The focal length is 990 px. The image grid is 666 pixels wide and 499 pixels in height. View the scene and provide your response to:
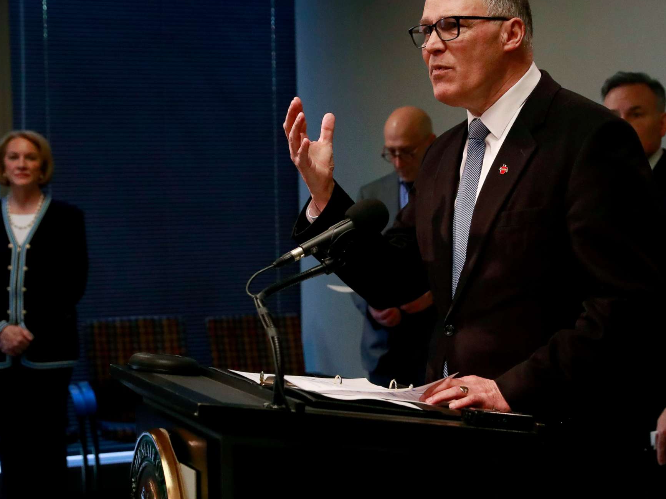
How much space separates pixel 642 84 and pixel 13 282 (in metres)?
2.86

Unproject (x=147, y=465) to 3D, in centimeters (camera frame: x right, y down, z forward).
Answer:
(-31, 36, 165)

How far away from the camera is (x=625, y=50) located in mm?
3653

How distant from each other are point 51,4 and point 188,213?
1454mm

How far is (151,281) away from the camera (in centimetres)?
607

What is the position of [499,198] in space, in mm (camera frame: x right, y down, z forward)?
(308, -94, 1815)

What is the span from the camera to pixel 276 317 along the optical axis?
19.4 feet

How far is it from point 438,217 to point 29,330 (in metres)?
3.00

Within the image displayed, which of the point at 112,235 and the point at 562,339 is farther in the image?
the point at 112,235

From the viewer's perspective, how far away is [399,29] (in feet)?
17.5

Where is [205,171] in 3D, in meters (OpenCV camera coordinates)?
(-0.79, -0.49, 6.20)

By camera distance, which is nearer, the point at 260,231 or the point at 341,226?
the point at 341,226

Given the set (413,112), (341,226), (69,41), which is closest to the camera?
(341,226)

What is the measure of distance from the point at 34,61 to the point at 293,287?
2.10 m

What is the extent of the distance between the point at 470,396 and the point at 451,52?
2.22ft

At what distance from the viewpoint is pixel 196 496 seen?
4.85ft

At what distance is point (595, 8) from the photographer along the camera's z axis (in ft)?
12.5

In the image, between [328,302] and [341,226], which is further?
[328,302]

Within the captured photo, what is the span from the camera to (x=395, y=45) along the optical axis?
211 inches

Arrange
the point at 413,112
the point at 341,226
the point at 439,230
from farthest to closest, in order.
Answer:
the point at 413,112 → the point at 439,230 → the point at 341,226

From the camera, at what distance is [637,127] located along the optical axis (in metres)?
3.29

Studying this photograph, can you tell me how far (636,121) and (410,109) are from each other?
115 cm

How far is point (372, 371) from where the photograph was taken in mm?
4191
